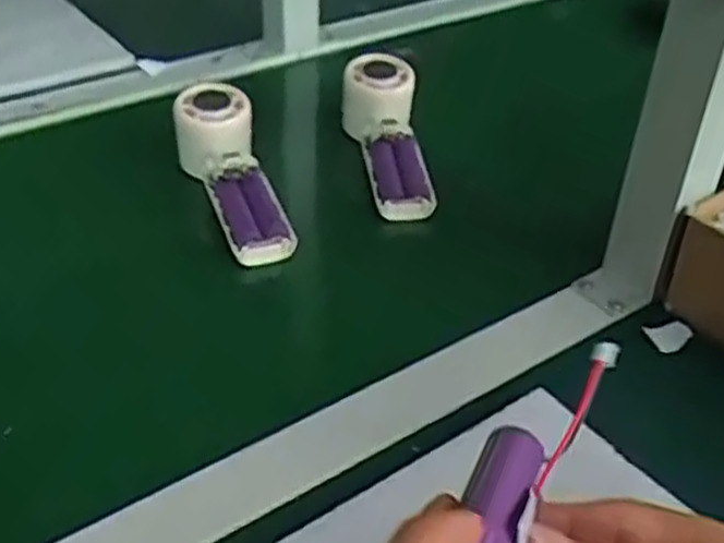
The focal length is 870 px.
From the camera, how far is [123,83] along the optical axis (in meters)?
0.796

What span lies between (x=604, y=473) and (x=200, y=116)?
37.2 centimetres

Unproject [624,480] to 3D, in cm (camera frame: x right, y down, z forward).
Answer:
(13.4, 10.6, 44.3)

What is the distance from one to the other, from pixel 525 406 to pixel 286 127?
501 mm

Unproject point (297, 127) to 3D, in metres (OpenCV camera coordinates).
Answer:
(-0.066, -0.148, 0.889)

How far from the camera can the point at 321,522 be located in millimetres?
405

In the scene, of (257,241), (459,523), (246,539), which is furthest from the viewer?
(257,241)

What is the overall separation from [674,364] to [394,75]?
321 millimetres

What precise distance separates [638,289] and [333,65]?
1.323ft

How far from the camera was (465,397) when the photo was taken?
0.501 meters

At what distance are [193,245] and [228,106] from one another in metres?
0.108

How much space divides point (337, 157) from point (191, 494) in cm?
37.5

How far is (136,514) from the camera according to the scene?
1.369ft

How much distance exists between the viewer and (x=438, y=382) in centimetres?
49.3

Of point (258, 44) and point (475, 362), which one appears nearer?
point (475, 362)

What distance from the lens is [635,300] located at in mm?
556

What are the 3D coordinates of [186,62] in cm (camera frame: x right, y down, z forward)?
(-16.1, -19.2, 80.2)

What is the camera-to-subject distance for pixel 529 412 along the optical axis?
0.457 meters

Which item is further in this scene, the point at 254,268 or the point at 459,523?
the point at 254,268

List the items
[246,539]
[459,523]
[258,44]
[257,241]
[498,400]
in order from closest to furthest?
[459,523], [246,539], [498,400], [257,241], [258,44]

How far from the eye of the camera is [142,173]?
2.384ft

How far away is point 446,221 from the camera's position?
0.827 meters
